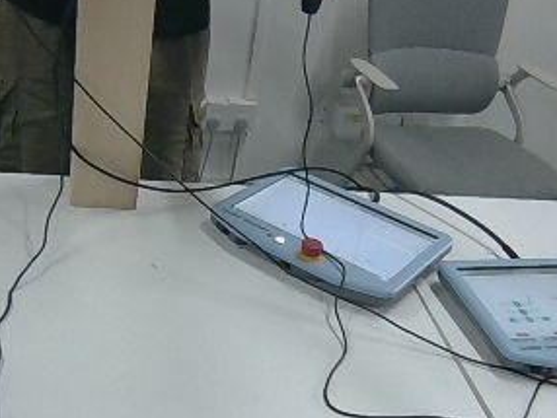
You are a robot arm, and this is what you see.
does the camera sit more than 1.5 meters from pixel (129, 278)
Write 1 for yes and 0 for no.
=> 0
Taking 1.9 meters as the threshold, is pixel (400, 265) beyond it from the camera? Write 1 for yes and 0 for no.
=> 0
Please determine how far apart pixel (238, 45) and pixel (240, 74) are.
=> Roughly 0.09 meters in a straight line.
